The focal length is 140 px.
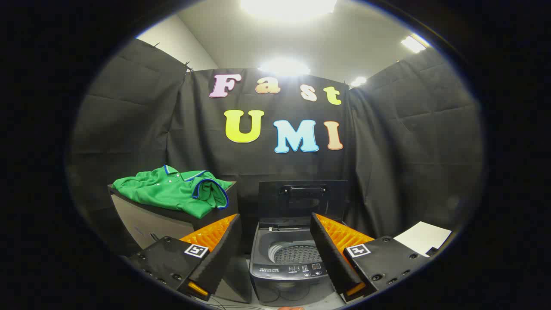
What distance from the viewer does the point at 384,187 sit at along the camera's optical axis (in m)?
0.844

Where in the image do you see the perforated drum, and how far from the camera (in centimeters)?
[297,254], 44.4 centimeters

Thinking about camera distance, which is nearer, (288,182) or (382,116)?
(288,182)

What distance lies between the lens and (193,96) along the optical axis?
947 mm

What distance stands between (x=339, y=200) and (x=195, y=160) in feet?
3.323

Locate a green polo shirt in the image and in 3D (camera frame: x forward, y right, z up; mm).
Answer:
[174,192], at (264, -253, -88)

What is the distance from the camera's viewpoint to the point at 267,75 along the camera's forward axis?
1.138 meters

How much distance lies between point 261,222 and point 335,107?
1.282 meters

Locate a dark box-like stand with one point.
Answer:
(150, 219)

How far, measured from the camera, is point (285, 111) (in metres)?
1.120

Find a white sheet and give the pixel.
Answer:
[424,237]

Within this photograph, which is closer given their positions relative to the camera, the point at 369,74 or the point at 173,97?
the point at 173,97

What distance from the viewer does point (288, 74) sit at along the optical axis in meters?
1.179

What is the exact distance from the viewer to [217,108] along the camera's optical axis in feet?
3.317

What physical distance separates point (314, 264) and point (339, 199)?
326 mm

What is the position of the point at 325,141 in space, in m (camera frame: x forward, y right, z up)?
(1.147, 0.393, 0.185)

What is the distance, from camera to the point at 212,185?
0.840 feet

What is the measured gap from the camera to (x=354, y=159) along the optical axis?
3.683ft

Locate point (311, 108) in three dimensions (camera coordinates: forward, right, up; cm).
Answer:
(115.9, 28.6, 53.3)

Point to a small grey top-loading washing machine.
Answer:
(287, 269)

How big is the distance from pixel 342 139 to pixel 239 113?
937 mm

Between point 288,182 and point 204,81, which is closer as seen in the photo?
point 288,182
